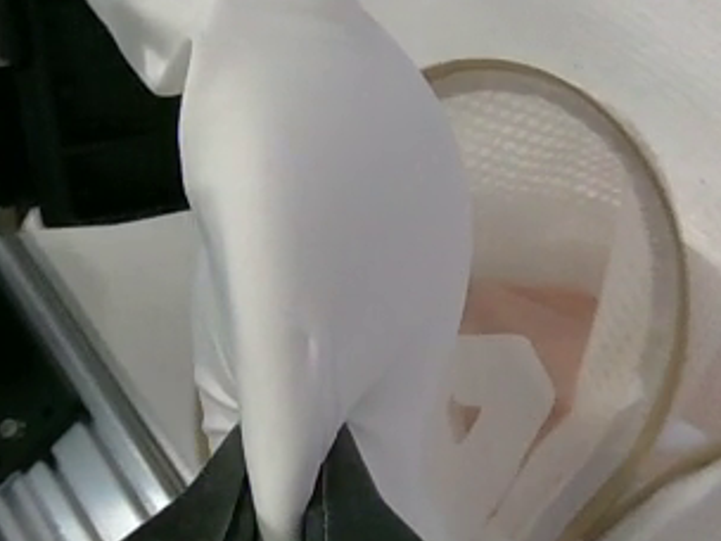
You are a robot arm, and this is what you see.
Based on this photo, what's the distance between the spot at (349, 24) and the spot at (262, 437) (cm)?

5.9

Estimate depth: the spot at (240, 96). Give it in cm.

12.2

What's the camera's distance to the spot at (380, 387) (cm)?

13.4

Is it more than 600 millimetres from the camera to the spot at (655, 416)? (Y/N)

N.

